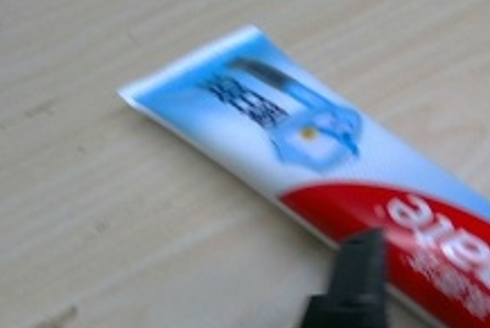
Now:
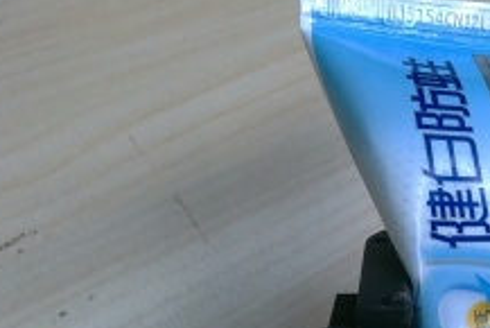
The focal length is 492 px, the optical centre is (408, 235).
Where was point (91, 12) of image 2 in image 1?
out of view
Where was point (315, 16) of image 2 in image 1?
moved
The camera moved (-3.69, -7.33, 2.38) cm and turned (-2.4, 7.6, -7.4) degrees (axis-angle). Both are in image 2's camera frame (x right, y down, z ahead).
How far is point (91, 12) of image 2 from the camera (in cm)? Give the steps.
Same point in image 1: out of view, so can't triangulate
Estimated depth ≈ 17.3 cm
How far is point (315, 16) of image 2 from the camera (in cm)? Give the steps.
Same point in image 1: it moved, so can't triangulate
Estimated depth ≈ 8.9 cm
